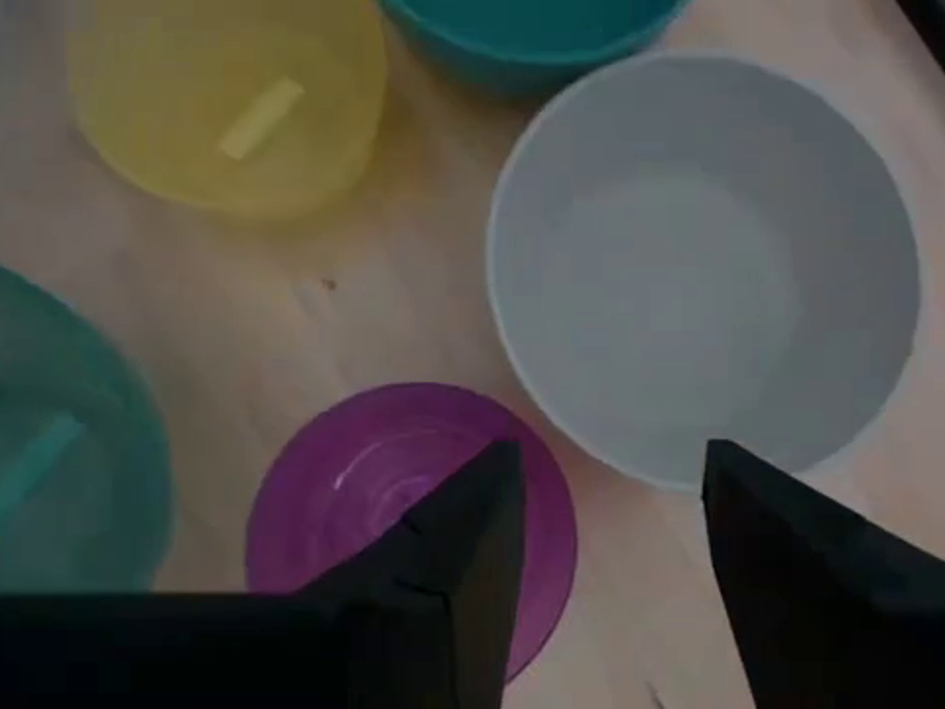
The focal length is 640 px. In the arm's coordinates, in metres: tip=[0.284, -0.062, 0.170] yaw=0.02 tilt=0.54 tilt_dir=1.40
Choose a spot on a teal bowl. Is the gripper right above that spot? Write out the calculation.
Teal bowl: pixel (546, 30)
Where the gripper would land: (523, 469)
Gap right in the image ≈ 0.008 m
Gap up in the image ≈ 0.203 m
Image right, in the arm's axes = (cos(yaw), sin(yaw)) = (cos(0.02), sin(0.02)) = (1.000, 0.020)
Image up, in the arm's axes = (-sin(yaw), cos(yaw)) = (-0.020, 1.000)
Move = gap right × image right + gap up × image up = 0.008 × (1.000, 0.020) + 0.203 × (-0.020, 1.000) = (0.004, 0.203) m
New position = tip + move = (0.284, -0.062) + (0.004, 0.203) = (0.288, 0.141) m
Distance to move = √(0.004² + 0.203²) = 0.203 m
Lined up (within 0.02 m)? 0.203 ≥ 0.02, so no
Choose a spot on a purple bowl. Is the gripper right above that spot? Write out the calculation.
Purple bowl: pixel (378, 450)
Where the gripper would land: (523, 469)
Gap right in the image ≈ -0.061 m
Gap up in the image ≈ 0.008 m
Image right, in the arm's axes = (cos(yaw), sin(yaw)) = (cos(0.02), sin(0.02)) = (1.000, 0.020)
Image up, in the arm's axes = (-sin(yaw), cos(yaw)) = (-0.020, 1.000)
Move = gap right × image right + gap up × image up = -0.061 × (1.000, 0.020) + 0.008 × (-0.020, 1.000) = (-0.061, 0.007) m
New position = tip + move = (0.284, -0.062) + (-0.061, 0.007) = (0.223, -0.055) m
Distance to move = √((-0.061)² + 0.007²) = 0.061 m
Lined up (within 0.02 m)? 0.061 ≥ 0.02, so no
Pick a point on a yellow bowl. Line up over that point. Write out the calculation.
Yellow bowl: pixel (231, 87)
Where the gripper would land: (523, 469)
Gap right in the image ≈ -0.135 m
Gap up in the image ≈ 0.170 m
Image right, in the arm's axes = (cos(yaw), sin(yaw)) = (cos(0.02), sin(0.02)) = (1.000, 0.020)
Image up, in the arm's axes = (-sin(yaw), cos(yaw)) = (-0.020, 1.000)
Move = gap right × image right + gap up × image up = -0.135 × (1.000, 0.020) + 0.170 × (-0.020, 1.000) = (-0.138, 0.167) m
New position = tip + move = (0.284, -0.062) + (-0.138, 0.167) = (0.146, 0.105) m
Distance to move = √((-0.138)² + 0.167²) = 0.217 m
Already lined up (within 0.02 m)? 0.217 ≥ 0.02, so no
